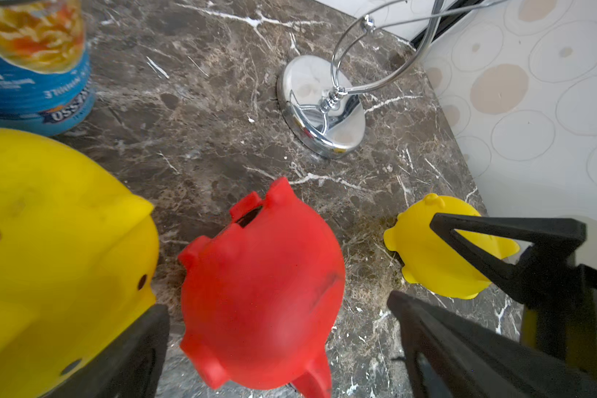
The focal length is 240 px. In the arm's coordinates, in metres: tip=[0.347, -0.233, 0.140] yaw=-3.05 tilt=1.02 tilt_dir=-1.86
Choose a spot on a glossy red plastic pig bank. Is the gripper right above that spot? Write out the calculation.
Glossy red plastic pig bank: pixel (261, 264)
Where the gripper would land: (246, 314)
Error right in the picture ≈ 0.006 m
Error up in the picture ≈ 0.023 m
Picture right, in the arm's axes = (cos(yaw), sin(yaw)) = (cos(-3.05), sin(-3.05)) = (-0.996, -0.091)
Picture up, in the arm's axes = (-sin(yaw), cos(yaw)) = (0.091, -0.996)
Move = error right × picture right + error up × picture up = 0.006 × (-0.996, -0.091) + 0.023 × (0.091, -0.996) = (-0.004, -0.023) m
New position = tip + move = (0.347, -0.233) + (-0.004, -0.023) = (0.343, -0.256) m
Length of the move = √((-0.004)² + (-0.023)²) = 0.023 m
Lined up (within 0.02 m)? 0.023 ≥ 0.02, so no
